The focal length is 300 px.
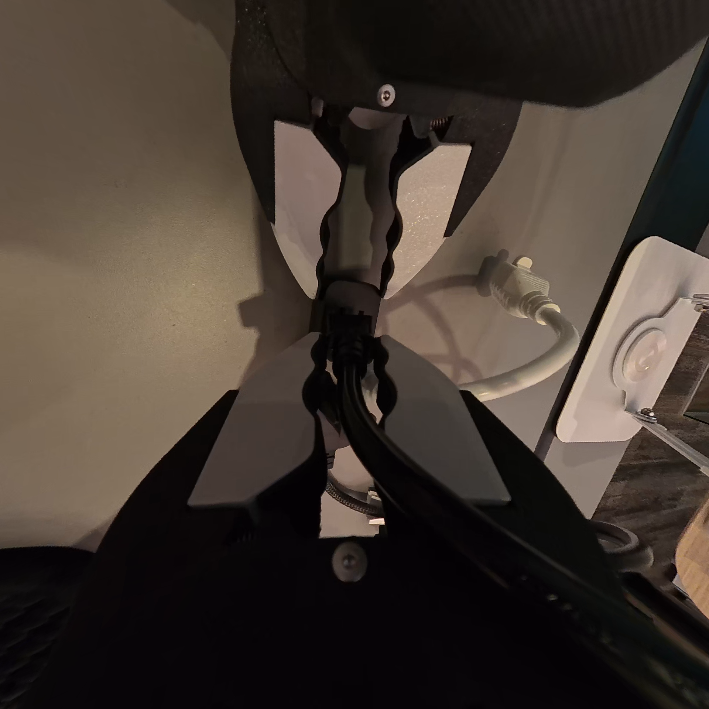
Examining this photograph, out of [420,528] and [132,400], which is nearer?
[420,528]

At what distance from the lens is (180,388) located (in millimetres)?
190

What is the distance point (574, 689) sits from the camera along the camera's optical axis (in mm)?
38

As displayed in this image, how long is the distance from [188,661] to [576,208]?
33.5 centimetres

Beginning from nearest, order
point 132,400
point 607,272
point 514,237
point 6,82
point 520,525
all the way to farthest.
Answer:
point 520,525
point 6,82
point 132,400
point 514,237
point 607,272

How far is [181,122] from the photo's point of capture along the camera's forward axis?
0.491 ft

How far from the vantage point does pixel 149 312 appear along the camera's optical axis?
6.74 inches

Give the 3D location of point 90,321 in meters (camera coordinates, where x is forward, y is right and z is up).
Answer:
(0.163, -0.145, 0.018)

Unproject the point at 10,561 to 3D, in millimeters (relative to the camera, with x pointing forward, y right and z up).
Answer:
(181, -209, -125)

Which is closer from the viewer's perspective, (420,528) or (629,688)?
(629,688)

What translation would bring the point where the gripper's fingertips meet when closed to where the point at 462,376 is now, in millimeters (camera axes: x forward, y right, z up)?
(120, 97, -26)

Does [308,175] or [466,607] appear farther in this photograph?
[308,175]

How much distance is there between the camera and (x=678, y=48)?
32mm

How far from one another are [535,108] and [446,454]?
25.9 cm

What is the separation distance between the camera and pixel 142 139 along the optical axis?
14.7cm

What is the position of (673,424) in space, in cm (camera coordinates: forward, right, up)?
(196.0, 210.1, -45.9)

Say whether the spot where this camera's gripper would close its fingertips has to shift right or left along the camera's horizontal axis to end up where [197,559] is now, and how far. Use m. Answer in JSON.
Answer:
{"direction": "left", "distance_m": 0.027}

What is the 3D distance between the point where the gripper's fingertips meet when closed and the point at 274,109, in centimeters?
9.2

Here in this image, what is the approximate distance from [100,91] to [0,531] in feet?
0.831

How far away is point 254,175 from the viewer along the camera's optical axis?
0.116 m

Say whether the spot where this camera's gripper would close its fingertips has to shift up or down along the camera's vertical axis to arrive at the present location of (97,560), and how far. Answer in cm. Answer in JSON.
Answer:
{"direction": "down", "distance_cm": 4.4}

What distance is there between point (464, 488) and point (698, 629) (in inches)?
3.01

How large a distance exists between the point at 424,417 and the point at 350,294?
0.368 feet

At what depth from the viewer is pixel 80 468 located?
18.5 centimetres

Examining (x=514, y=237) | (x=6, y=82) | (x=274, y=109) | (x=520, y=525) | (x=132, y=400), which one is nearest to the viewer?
(x=520, y=525)

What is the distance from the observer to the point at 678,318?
332mm

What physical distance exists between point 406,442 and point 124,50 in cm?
20.8
